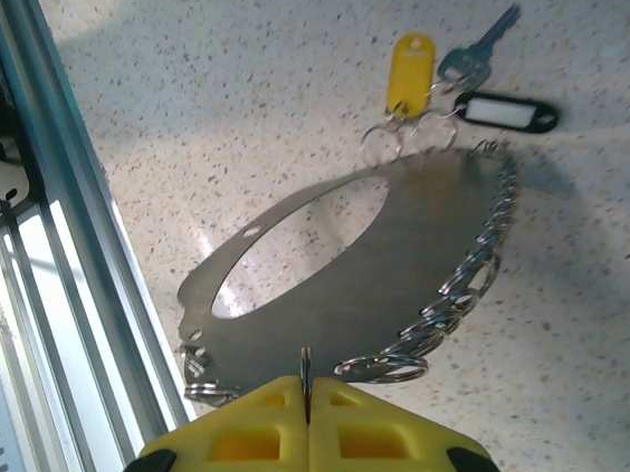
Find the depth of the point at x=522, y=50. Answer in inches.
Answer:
around 9.0 in
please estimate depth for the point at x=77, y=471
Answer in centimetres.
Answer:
around 26.1 cm
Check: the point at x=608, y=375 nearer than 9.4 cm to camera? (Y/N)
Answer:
N
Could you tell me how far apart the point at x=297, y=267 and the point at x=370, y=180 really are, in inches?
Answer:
around 2.4 in
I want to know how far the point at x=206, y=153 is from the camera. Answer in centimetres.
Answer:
around 26.9 cm
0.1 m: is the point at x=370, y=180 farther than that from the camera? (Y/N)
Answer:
Y
